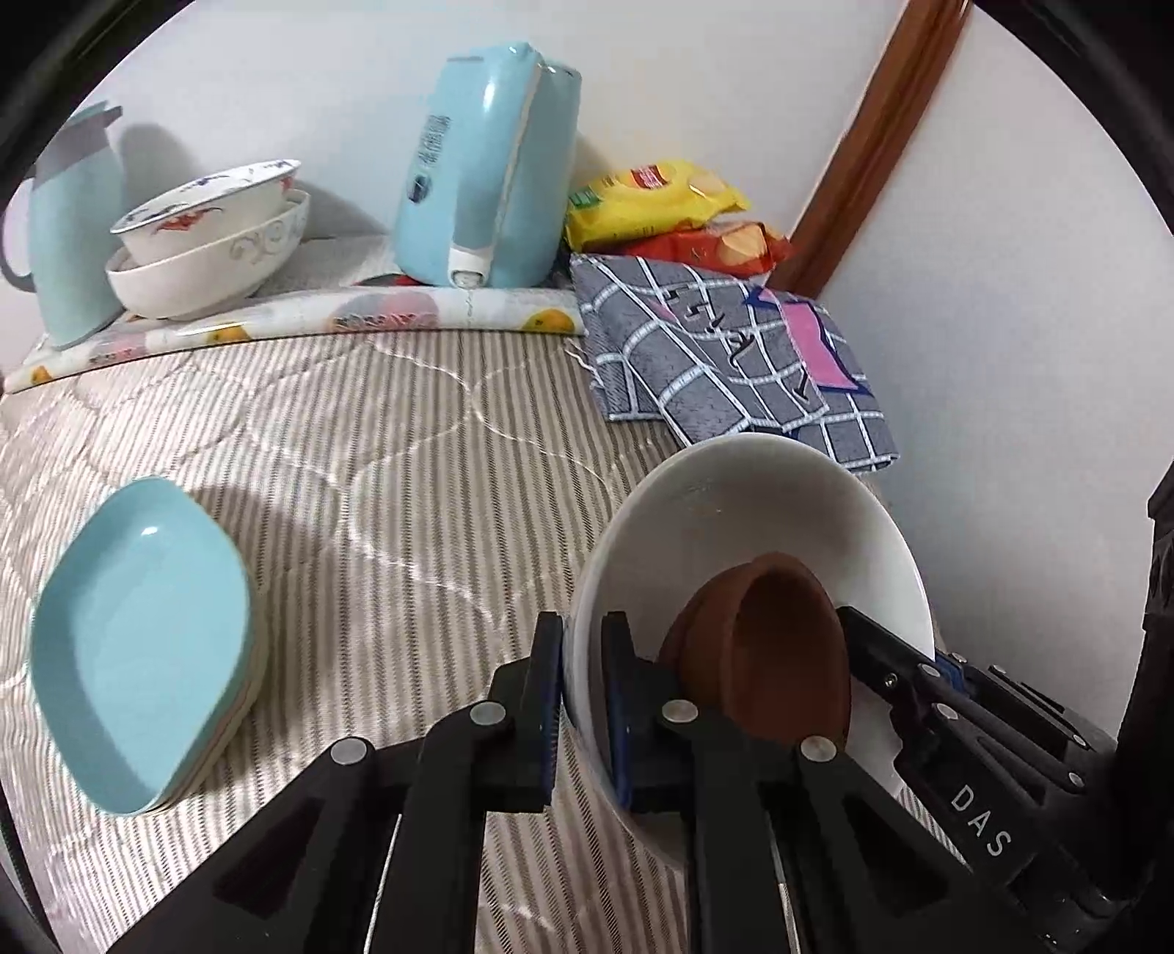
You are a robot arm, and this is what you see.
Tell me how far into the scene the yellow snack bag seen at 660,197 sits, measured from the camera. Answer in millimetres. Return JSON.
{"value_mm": 336}
